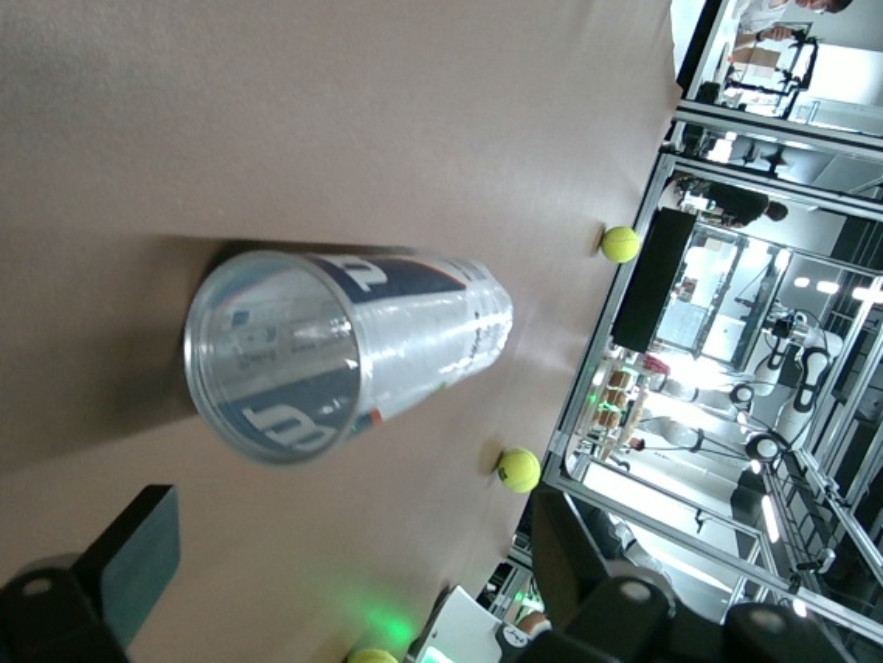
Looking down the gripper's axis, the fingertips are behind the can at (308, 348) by 8.9 centimetres.
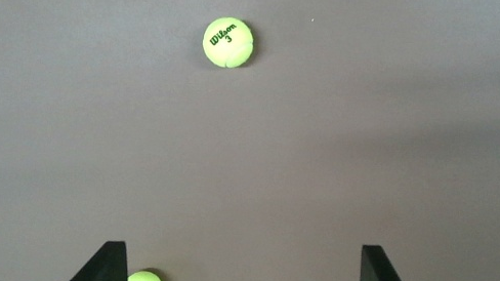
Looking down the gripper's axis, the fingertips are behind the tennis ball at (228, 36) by 36.9 centimetres.
